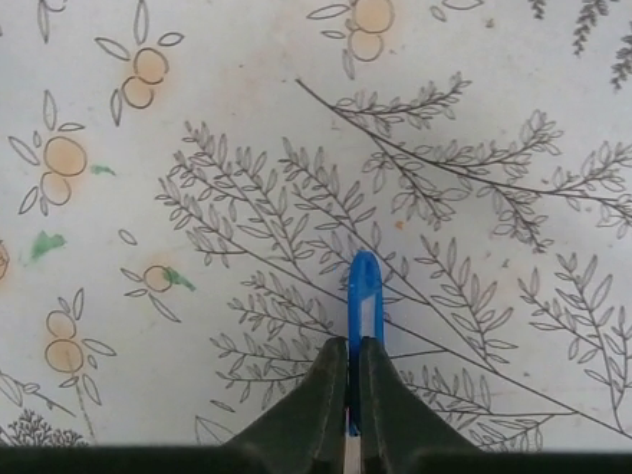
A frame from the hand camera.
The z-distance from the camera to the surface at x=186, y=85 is 0.16 m.
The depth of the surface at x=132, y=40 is 0.16 m.
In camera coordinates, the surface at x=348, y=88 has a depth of 0.15 m.
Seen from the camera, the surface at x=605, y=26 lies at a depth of 0.13 m.
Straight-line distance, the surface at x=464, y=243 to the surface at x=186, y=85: 0.09 m.
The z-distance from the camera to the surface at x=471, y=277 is 0.15 m.
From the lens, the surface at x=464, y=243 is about 0.15 m away.
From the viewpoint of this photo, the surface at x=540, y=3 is 0.14 m away.
